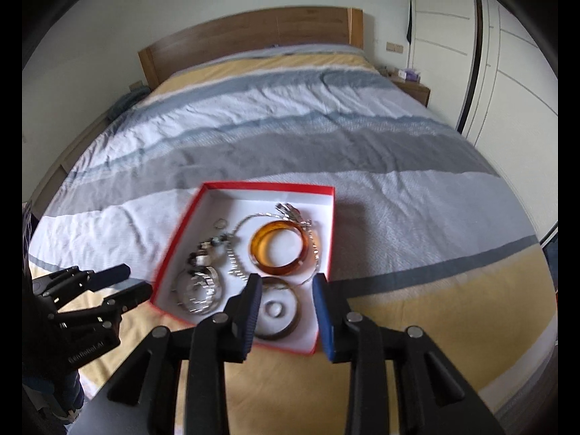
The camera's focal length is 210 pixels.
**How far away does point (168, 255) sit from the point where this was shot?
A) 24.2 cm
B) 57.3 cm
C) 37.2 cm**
A

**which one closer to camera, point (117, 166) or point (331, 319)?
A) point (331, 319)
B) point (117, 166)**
A

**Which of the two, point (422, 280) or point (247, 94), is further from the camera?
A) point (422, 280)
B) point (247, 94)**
B

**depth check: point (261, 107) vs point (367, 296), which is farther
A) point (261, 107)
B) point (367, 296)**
A

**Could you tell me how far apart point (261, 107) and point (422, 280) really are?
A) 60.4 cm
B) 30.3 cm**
A

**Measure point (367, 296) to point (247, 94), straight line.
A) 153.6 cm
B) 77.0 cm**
B

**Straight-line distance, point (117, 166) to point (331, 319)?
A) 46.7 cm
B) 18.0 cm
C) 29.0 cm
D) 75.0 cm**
D

